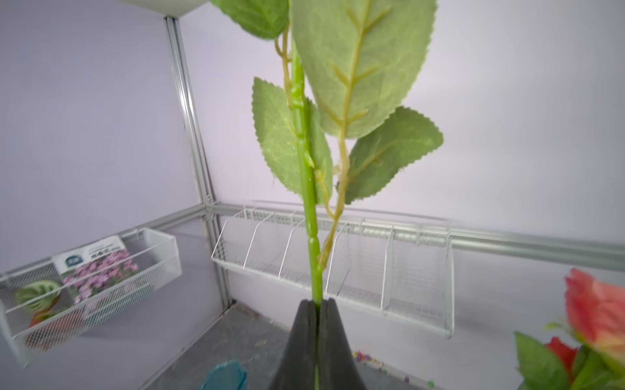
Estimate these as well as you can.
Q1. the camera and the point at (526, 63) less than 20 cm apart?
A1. no

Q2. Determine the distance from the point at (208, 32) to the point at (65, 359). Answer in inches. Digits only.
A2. 32.9

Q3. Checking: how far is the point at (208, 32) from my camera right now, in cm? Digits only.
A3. 62.4

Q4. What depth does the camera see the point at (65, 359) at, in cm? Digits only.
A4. 50.2

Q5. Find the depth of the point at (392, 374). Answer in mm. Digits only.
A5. 574

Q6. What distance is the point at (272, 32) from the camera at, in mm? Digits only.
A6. 73

